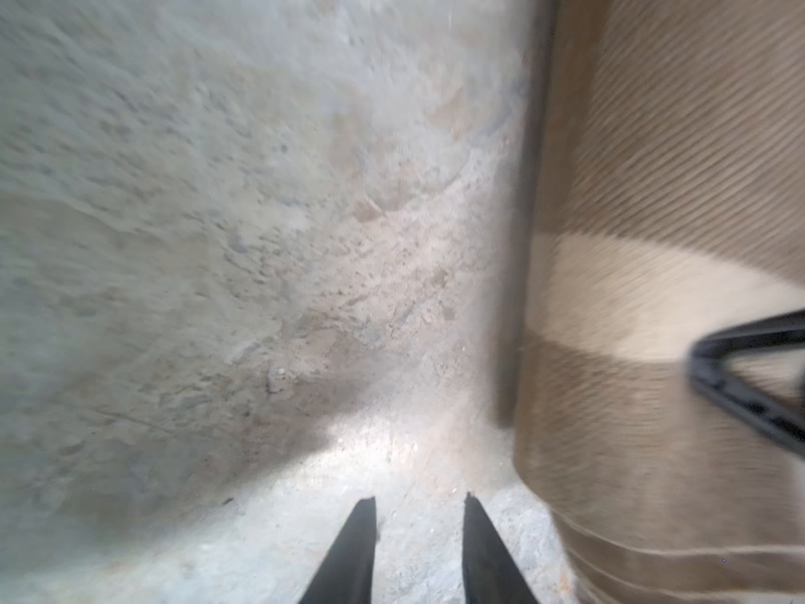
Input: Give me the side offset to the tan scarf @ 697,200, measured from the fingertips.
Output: Right 7.2 cm
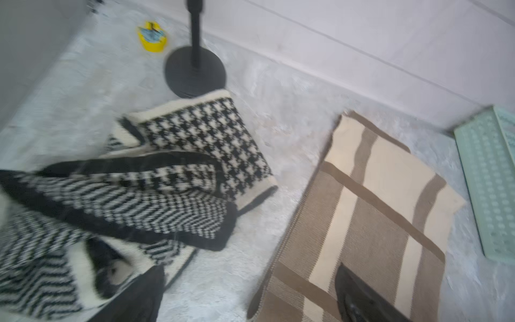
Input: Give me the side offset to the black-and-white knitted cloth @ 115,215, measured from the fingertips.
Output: Left 13.8 cm
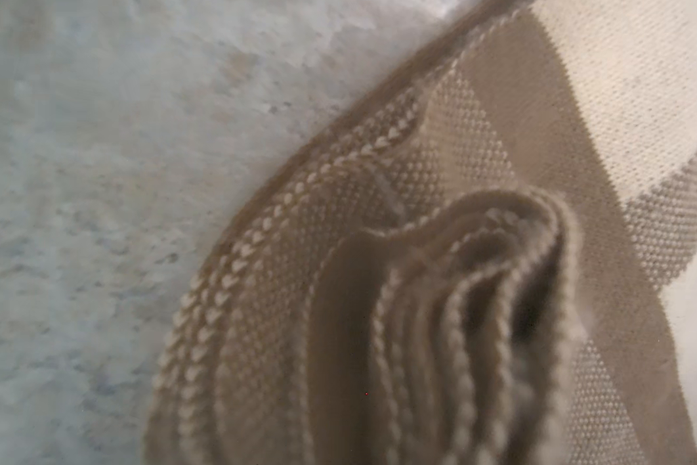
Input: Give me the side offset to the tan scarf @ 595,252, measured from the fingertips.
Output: Right 6.2 cm
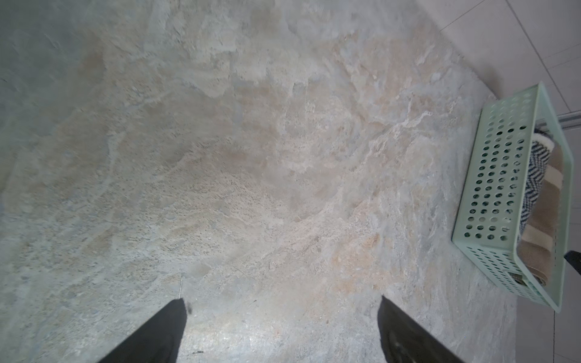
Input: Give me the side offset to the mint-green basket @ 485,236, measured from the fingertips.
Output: Right 33.0 cm
